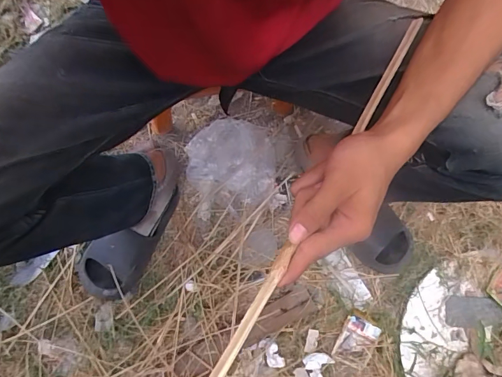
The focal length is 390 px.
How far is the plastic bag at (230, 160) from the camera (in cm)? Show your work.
Edge pixels: (187, 161), (275, 161)
Physical span: about 19.0 cm
Span in the image = 275 - 187 = 88 px
Distance from the camera = focal length * physical span / span in the image = 390 * 19.0 / 88 = 84.2 cm
